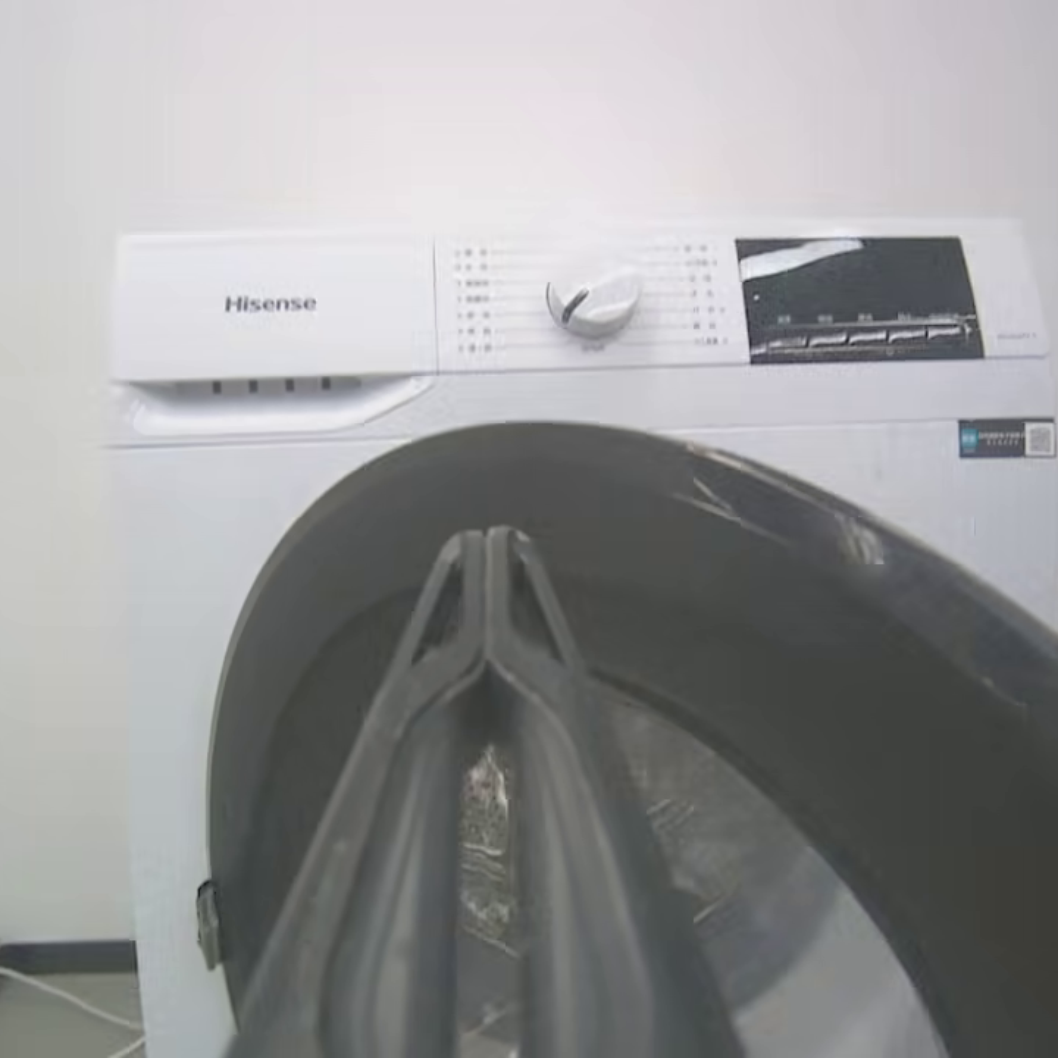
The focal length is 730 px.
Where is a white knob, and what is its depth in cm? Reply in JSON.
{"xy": [594, 296], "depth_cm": 42.7}
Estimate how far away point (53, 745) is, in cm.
102.9
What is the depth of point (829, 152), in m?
1.040
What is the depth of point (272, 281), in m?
0.435
